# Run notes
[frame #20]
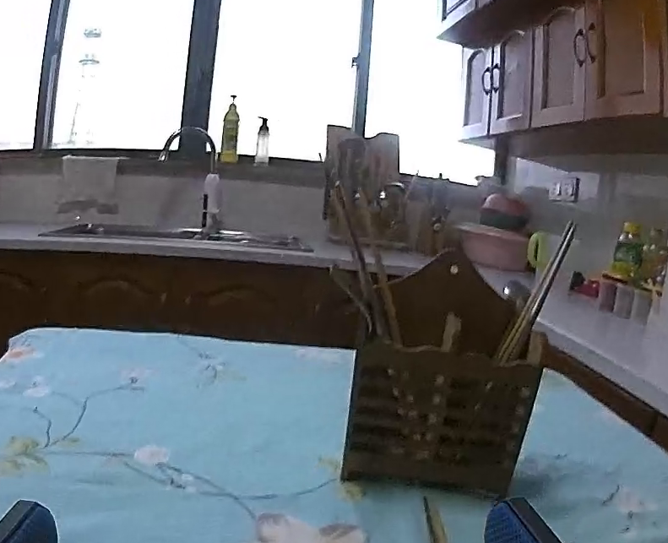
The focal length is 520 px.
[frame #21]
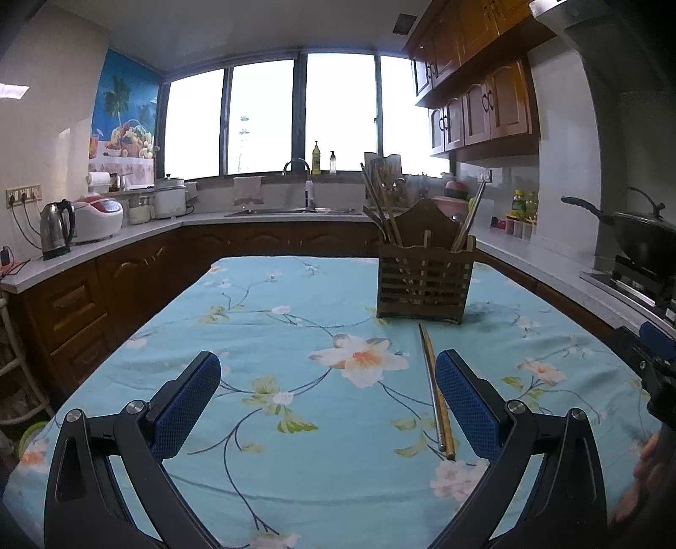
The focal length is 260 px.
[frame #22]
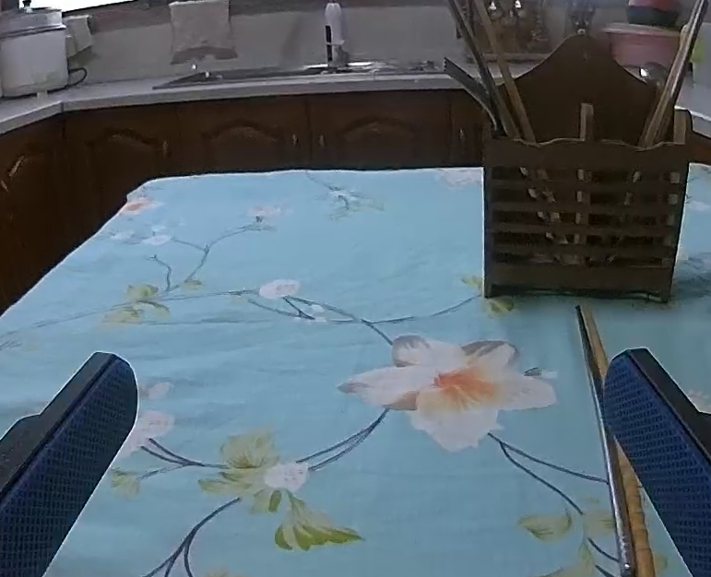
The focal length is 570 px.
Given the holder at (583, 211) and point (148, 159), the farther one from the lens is point (148, 159).
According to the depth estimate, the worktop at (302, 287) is 0.434 meters from the camera.
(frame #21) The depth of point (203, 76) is 1.665 meters.
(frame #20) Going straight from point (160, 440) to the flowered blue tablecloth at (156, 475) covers 0.055 meters.
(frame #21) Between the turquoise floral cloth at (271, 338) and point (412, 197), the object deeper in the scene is point (412, 197).
